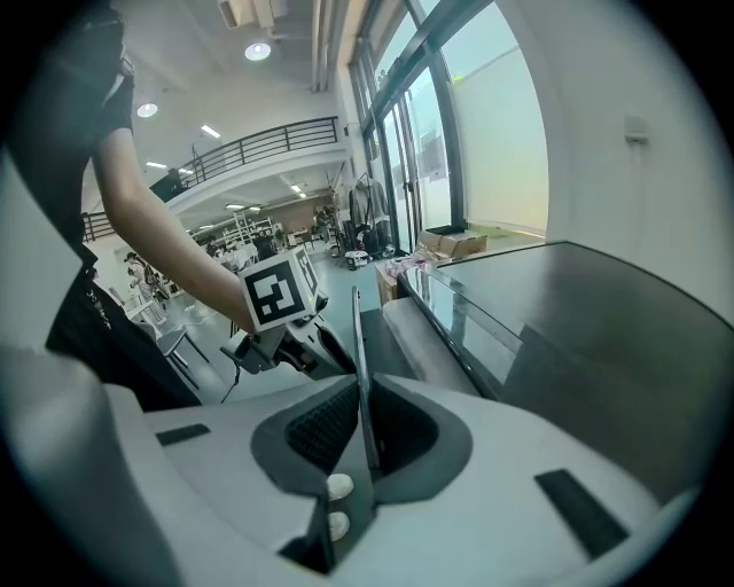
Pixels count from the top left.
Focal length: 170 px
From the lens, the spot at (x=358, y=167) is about 3.06 m away.
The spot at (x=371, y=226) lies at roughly 2.84 m from the camera.
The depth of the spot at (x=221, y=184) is 3.12 m.
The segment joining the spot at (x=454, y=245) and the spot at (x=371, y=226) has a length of 2.09 m.
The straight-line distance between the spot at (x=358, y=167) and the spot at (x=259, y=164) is 2.42 m.
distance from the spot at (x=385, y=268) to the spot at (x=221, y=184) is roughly 4.83 m
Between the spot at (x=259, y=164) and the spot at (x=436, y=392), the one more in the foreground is the spot at (x=436, y=392).
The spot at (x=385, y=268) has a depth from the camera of 1.28 m.
